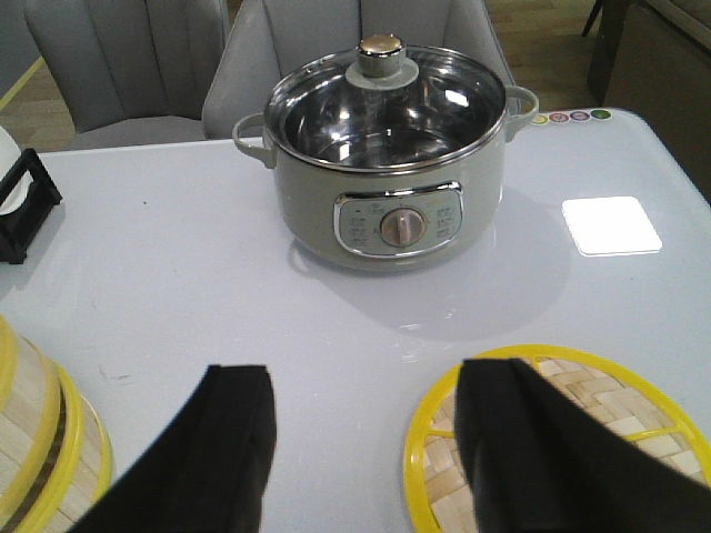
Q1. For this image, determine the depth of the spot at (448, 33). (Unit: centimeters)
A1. About 83.0 centimeters.

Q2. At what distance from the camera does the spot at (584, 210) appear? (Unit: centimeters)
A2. About 61.8 centimeters.

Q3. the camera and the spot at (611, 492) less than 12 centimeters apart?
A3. Yes.

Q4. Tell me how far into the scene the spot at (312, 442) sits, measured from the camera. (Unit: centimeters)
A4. About 44.2 centimeters.

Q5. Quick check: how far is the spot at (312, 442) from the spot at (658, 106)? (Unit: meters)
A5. About 1.312 meters.

